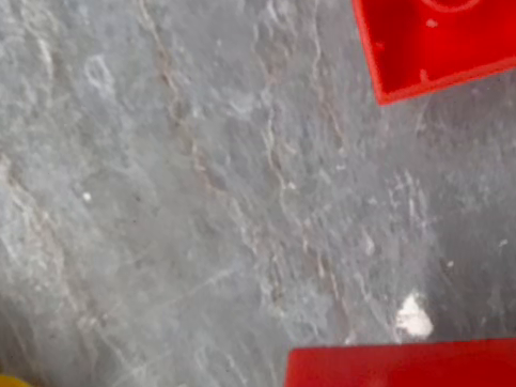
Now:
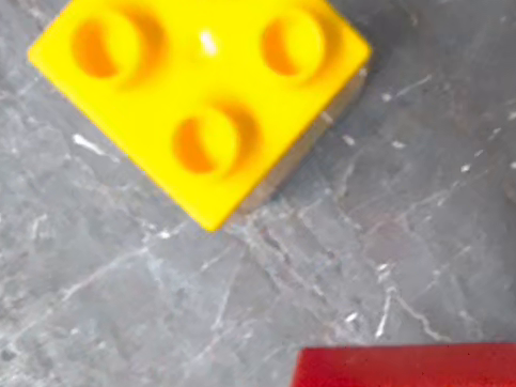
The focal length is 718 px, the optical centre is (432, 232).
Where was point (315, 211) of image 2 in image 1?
out of view
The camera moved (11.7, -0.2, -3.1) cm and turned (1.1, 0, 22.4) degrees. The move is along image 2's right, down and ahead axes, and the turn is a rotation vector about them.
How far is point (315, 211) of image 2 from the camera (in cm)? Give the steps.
Same point in image 1: out of view, so can't triangulate
Depth by eye ≈ 17.2 cm
